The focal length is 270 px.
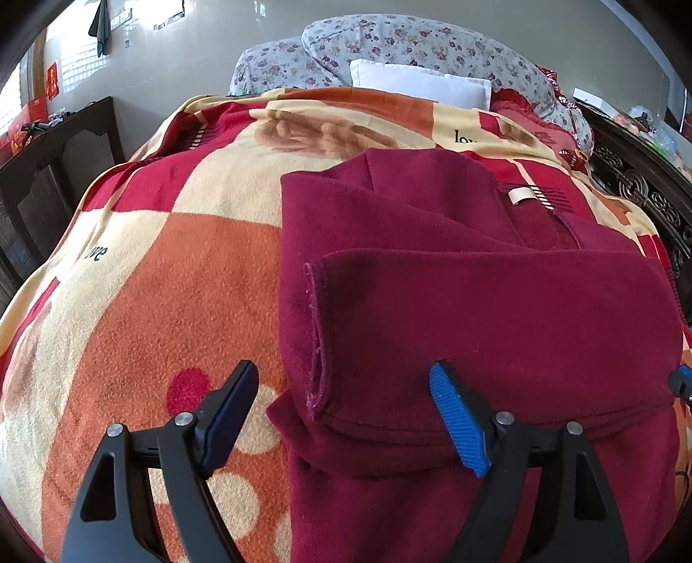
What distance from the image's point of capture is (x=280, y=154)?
20.4 centimetres

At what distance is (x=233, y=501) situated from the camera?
0.090 metres

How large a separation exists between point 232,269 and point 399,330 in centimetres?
11.0

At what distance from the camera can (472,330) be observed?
0.116 m

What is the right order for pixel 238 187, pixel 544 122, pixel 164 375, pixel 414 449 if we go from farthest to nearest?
pixel 544 122, pixel 238 187, pixel 164 375, pixel 414 449

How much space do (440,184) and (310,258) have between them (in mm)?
100

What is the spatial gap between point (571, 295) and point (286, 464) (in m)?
0.184

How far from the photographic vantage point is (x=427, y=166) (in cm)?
16.2

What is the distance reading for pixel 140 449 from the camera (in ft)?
0.176

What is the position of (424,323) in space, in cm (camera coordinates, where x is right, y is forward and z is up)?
(3.6, 11.6, -1.4)

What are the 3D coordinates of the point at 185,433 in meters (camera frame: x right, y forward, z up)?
(-0.047, 0.061, -0.042)

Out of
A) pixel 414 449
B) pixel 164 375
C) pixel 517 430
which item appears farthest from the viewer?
pixel 164 375

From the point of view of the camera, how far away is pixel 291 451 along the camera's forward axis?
103mm

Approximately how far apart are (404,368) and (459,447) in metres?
0.042

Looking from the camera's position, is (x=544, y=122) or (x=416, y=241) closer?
(x=416, y=241)

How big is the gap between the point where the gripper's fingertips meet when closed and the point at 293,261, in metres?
0.057

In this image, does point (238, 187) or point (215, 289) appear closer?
point (215, 289)

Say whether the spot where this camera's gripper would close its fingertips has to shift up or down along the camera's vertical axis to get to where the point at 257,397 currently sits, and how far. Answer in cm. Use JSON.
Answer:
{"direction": "down", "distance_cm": 1.9}

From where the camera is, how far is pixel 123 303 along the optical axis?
0.136m

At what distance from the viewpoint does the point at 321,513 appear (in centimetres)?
8.3

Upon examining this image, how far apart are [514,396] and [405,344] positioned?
6.1 centimetres

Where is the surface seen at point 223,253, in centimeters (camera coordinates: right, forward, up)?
(-8.0, 16.3, 2.6)

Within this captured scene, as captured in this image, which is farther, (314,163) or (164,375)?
(314,163)

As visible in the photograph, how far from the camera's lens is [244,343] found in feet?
0.459

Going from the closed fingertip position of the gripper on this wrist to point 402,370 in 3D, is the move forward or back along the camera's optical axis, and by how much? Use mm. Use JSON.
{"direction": "back", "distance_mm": 25}

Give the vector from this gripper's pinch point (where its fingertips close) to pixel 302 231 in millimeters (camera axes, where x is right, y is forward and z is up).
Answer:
(-22, 9, 68)

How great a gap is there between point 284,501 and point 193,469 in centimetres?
7.0
